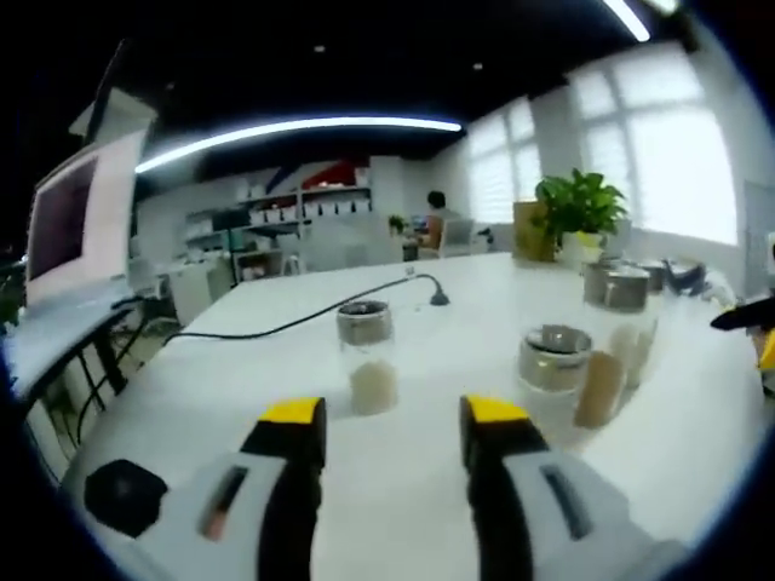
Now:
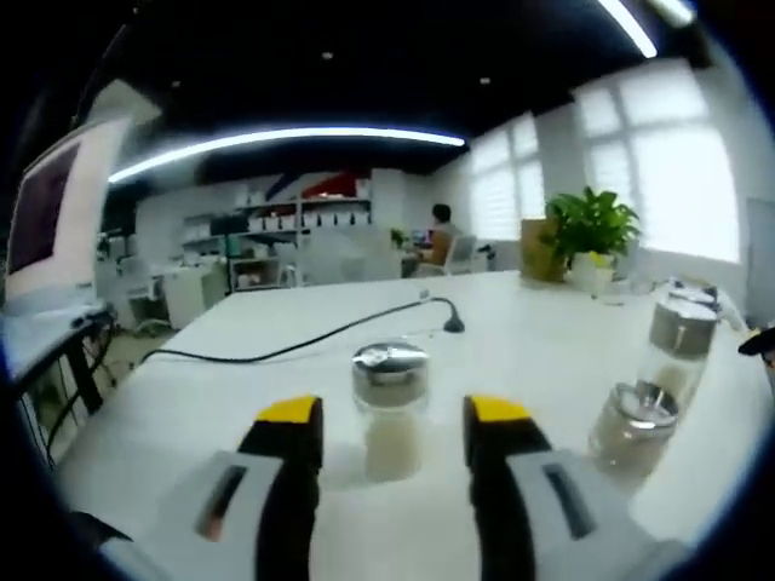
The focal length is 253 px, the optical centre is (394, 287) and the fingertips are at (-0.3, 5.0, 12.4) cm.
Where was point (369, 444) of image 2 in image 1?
[353, 383]
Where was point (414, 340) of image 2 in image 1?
[402, 314]
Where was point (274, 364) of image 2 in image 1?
[279, 338]
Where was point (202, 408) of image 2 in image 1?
[218, 375]
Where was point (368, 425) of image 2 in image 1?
[355, 370]
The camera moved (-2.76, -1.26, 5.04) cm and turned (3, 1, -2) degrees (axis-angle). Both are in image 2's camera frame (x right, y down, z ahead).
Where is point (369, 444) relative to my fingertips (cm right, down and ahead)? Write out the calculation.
Match in image 1: (353, 383)
Lens distortion: too large to triangulate
Depth ≈ 13.4 cm
Right of the camera ≈ -1.5 cm
Down from the camera ≈ 9.7 cm
From the fingertips = (right, down, depth) − fingertips = (-1.5, 9.7, 13.4) − (-0.3, 5.0, 12.4) = (-1.2, 4.7, 1.0) cm
Between the fingers? no
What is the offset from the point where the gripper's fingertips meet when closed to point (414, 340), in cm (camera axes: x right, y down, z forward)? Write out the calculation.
Match in image 1: (402, 314)
Lens distortion: small
With the camera's turn undone = (402, 314) rotated by (-3, -1, 2) degrees = (396, 328)
Disparity in x = 396 − 414 = -18 px
Pixels from centre = 396 − 394 = 2 px
Depth = (focal length × move right − pixels from centre × move ahead) / disparity = (253 × (-2.76) − 2 × 5.04) / (-18) = (-698.28 − 10.08) / (-18) = -708.36 / (-18) = 39.4 cm
Right of the camera ≈ 3.2 cm
Down from the camera ≈ 8.5 cm
From the fingertips = (right, down, depth) − fingertips = (3.2, 8.5, 39.4) − (-0.3, 5.0, 12.4) = (3.5, 3.5, 27.0) cm
Between the fingers? no
